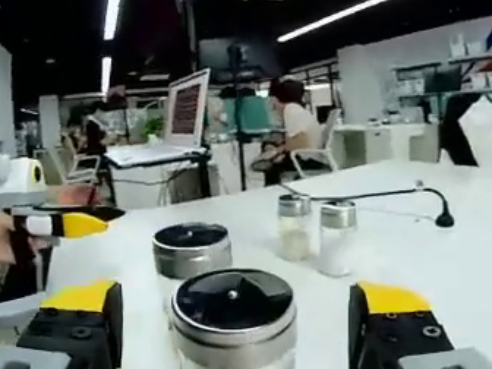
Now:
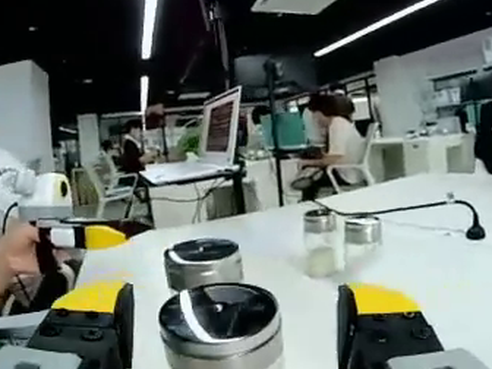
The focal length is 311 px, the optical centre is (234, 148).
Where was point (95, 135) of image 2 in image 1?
[56, 116]
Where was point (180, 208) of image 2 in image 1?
[144, 190]
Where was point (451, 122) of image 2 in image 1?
[414, 112]
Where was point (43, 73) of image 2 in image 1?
[6, 53]
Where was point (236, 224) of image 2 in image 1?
[207, 207]
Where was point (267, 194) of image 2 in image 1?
[229, 176]
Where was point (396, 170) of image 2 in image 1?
[357, 156]
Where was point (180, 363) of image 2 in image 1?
[195, 352]
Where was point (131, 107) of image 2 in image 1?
[92, 88]
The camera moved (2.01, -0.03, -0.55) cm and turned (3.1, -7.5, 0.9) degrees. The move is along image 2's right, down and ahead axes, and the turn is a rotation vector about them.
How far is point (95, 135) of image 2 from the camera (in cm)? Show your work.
In image 1: (56, 116)
Lens distortion: too large to triangulate
Depth ≈ 486.6 cm
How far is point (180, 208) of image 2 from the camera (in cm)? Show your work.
In image 1: (144, 190)
Lens distortion: small
Without the rotation = (144, 190) rotated by (-3.1, 7.5, -0.9) degrees = (187, 207)
Parallax in x = 187 − 180 = 7 px, too small to triangulate
Depth ≈ 209.7 cm
